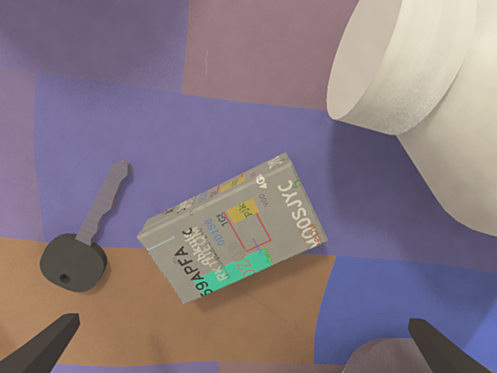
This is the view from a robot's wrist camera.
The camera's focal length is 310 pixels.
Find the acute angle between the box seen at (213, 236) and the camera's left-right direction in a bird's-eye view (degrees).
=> 27 degrees
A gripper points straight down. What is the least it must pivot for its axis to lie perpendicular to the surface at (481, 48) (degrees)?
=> 37 degrees
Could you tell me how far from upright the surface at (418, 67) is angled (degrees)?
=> 81 degrees
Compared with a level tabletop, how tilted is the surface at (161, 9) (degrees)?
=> 0 degrees
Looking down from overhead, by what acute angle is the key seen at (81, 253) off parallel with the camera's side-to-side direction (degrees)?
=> 58 degrees
